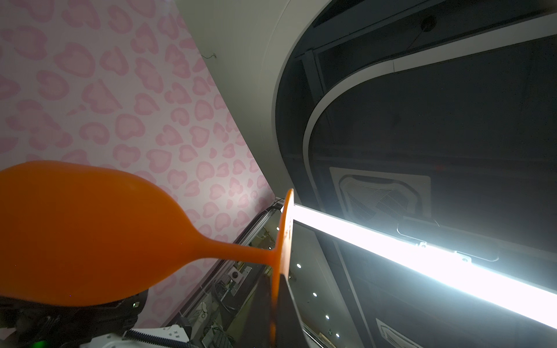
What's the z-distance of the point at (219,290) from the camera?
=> Looks like 75.0 cm.
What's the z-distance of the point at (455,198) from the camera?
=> Looks like 167.1 cm.
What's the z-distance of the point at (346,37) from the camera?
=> Looks like 177.4 cm.
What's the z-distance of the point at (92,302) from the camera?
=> Looks like 10.2 cm.
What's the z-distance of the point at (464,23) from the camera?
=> Looks like 146.3 cm.
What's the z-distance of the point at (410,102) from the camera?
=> Looks like 176.2 cm.
